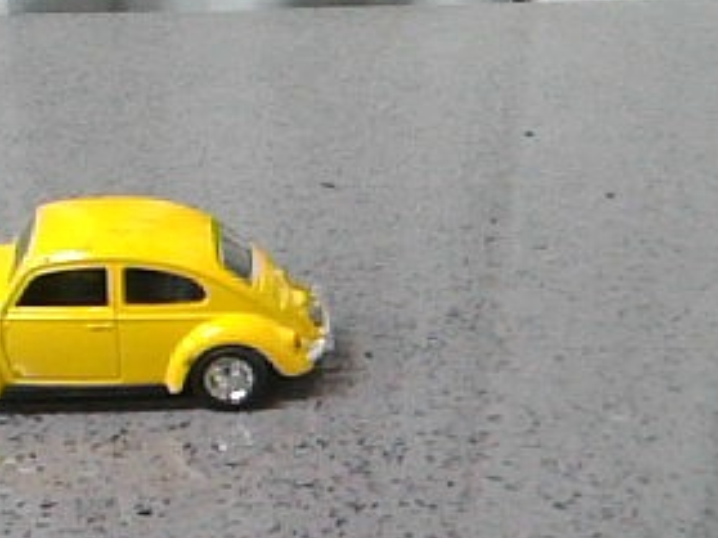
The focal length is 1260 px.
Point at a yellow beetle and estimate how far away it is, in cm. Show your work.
Location: (114, 292)
Opposite edges: (92, 199), (97, 387)
Span in pixels = √((97 - 92)² + (387 - 199)²) = 188 px
Actual span ≈ 4.5 cm
Distance from the camera = focal length × actual span / span in pixels = 1260 × 4.5 / 188 = 30.2 cm
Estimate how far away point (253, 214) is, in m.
0.40
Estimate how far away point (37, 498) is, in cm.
26.4
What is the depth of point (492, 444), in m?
0.28
